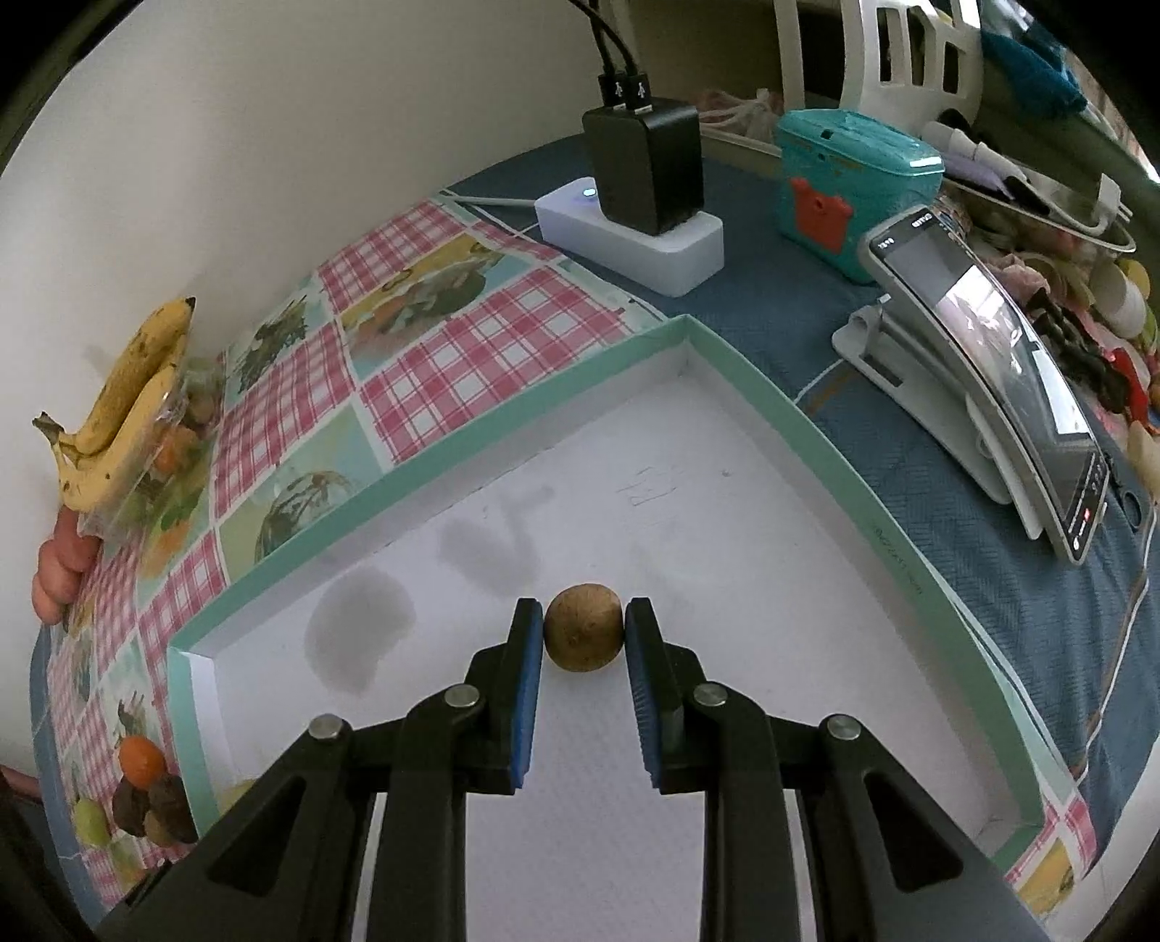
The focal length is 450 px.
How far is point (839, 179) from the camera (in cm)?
14.6
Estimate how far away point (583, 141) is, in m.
0.346
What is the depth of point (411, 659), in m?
0.148
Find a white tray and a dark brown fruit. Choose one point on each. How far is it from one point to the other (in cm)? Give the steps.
White tray: at (650, 472), depth ≈ 16.1 cm
Dark brown fruit: at (586, 619), depth ≈ 11.6 cm
Offset in the image plane ≈ 4.8 cm
Depth offset = 16.1 − 11.6 = 4.5 cm
Total distance = √(offset in the image plane² + depth offset²) = √(4.8² + 4.5²) = 6.6 cm
